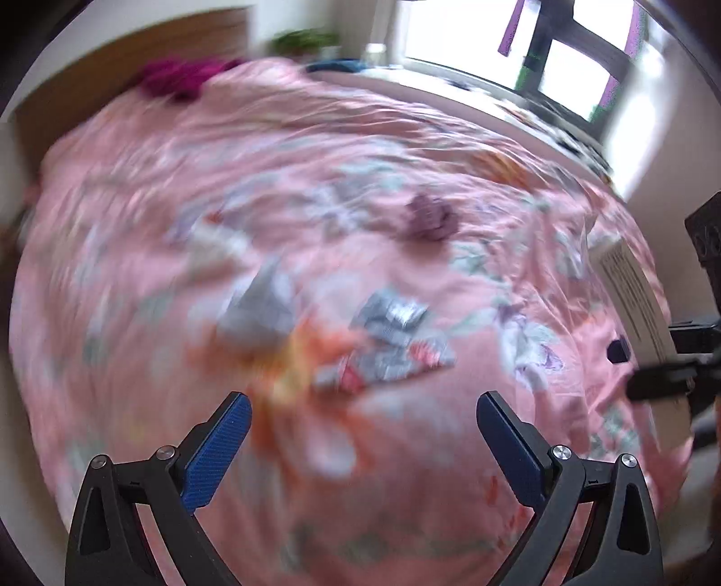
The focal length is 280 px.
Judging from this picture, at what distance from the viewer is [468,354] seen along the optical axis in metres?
0.181

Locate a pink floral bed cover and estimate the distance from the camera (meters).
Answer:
[315,149], 0.437 meters

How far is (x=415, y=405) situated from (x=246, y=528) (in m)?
0.145

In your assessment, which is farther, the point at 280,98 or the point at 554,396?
the point at 280,98

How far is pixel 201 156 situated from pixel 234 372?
20.97 inches

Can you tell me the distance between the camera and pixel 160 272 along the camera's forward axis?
9.64 inches

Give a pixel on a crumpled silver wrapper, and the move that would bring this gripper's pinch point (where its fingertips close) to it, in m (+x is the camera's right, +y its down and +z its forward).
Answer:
[392, 315], offset (0.022, -0.033, 0.071)

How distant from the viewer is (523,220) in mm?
379

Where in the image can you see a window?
(540, 59)

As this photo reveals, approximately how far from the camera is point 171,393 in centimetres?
15.7

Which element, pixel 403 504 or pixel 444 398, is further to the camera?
pixel 444 398

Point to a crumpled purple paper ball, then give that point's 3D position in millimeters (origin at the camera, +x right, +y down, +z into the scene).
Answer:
(430, 219), at (70, -98, 274)

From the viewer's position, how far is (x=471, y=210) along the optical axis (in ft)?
1.194

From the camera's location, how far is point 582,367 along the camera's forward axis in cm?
21.9

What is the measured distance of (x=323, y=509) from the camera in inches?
5.08

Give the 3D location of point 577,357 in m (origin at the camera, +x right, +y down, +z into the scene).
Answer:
(0.228, 0.047, 0.227)

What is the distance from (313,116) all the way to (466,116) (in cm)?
71.7

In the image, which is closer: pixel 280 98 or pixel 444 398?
pixel 444 398

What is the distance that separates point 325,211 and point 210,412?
264mm

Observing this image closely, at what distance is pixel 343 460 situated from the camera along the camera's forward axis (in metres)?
0.136

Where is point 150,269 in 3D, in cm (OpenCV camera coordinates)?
(-24.7, -5.0, 25.1)
